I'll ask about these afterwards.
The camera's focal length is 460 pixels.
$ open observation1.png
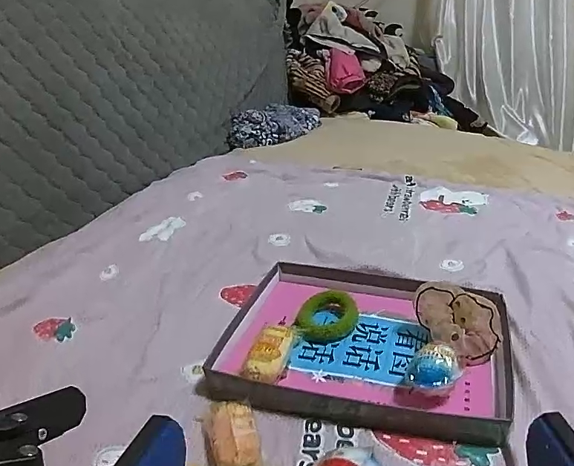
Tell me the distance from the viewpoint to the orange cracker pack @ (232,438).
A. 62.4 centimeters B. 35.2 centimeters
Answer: B. 35.2 centimeters
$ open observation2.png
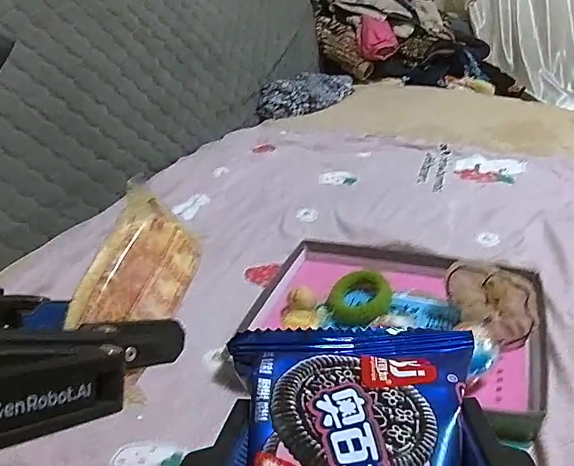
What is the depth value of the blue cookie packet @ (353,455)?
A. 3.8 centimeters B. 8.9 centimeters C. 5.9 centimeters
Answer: B. 8.9 centimeters
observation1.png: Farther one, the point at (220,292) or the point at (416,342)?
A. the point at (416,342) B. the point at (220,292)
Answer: B. the point at (220,292)
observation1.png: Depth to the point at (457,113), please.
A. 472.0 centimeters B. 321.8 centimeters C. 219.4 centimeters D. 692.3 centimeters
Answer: C. 219.4 centimeters
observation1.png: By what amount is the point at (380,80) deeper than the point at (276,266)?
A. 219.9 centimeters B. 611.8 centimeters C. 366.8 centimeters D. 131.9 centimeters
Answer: D. 131.9 centimeters
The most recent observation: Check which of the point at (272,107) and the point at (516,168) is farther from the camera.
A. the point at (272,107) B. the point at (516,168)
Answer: A. the point at (272,107)
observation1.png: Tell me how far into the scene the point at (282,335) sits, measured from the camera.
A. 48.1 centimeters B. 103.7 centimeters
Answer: A. 48.1 centimeters
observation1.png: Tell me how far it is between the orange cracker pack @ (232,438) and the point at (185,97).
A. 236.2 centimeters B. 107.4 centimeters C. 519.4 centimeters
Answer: B. 107.4 centimeters
